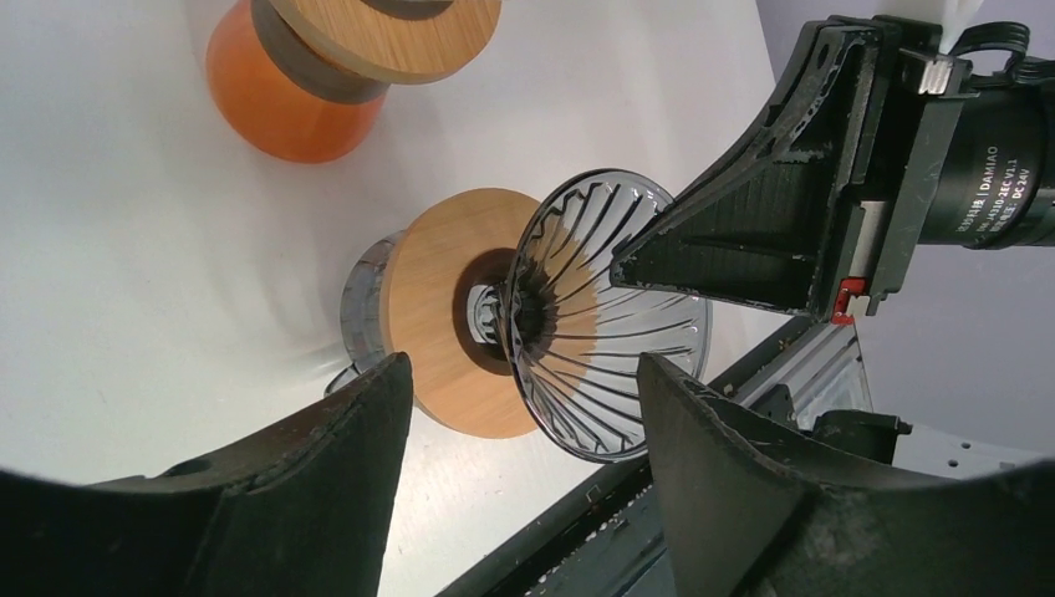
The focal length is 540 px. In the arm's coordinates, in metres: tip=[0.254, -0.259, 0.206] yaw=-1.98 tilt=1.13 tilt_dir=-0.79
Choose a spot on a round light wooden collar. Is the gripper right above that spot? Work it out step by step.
Round light wooden collar: at (463, 235)
Going straight down, the gripper lands at: (316, 365)
Offset right in the image ~ 0.033 m
Offset up in the image ~ 0.059 m
Image right, in the arm's axes = (cos(yaw), sin(yaw)) = (cos(-1.98), sin(-1.98)) = (-0.398, -0.917)
Image up, in the arm's axes = (-sin(yaw), cos(yaw)) = (0.917, -0.398)
Move = offset right * image right + offset up * image up = 0.033 * (-0.398, -0.917) + 0.059 * (0.917, -0.398) = (0.041, -0.054) m
Target = tip + move = (0.254, -0.259) + (0.041, -0.054) = (0.295, -0.313) m
Distance to move = sqrt(0.041**2 + (-0.054)**2) = 0.068 m
Lined up (within 0.02 m)? 0.068 >= 0.02, so no
